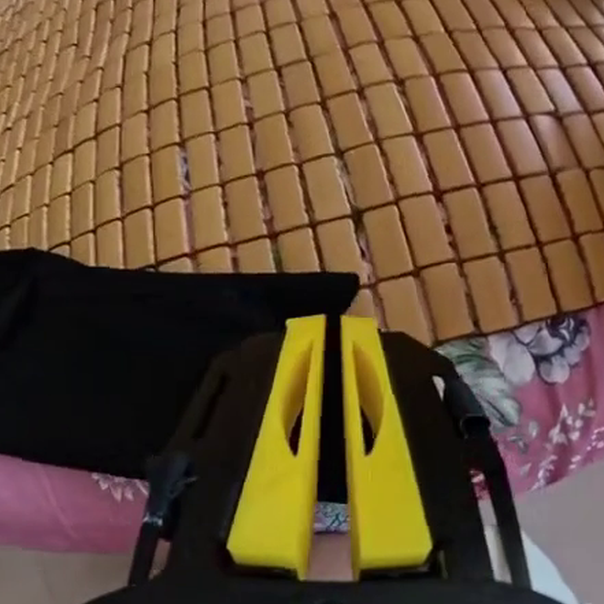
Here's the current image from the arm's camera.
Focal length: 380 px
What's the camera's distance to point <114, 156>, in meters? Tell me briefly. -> Looking through the camera, point <114, 156> is about 0.248 meters away.
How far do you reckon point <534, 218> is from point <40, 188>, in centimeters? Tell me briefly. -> The segment joining point <534, 218> and point <40, 188> has a length of 35.1 centimeters.
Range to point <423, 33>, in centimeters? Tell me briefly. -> The estimated depth of point <423, 33> from the camera is 21.8 centimeters.
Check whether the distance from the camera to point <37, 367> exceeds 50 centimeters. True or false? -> false
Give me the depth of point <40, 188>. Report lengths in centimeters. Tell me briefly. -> The depth of point <40, 188> is 26.4 centimeters.
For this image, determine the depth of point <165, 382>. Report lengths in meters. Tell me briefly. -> Measured from the camera, point <165, 382> is 0.213 meters away.
